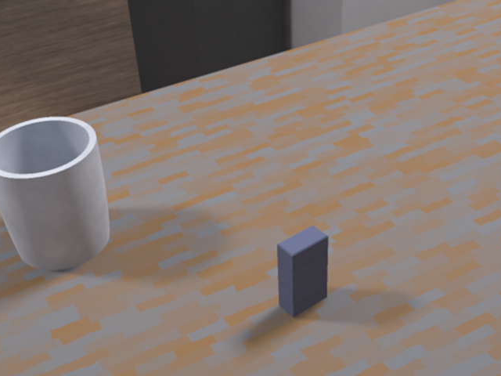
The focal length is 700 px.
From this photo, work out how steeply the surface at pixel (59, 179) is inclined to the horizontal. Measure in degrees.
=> 90
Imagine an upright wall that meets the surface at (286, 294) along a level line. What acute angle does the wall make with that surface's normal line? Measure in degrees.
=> 90
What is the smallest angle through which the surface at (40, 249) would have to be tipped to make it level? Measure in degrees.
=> 85
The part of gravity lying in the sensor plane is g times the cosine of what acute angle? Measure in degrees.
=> 36
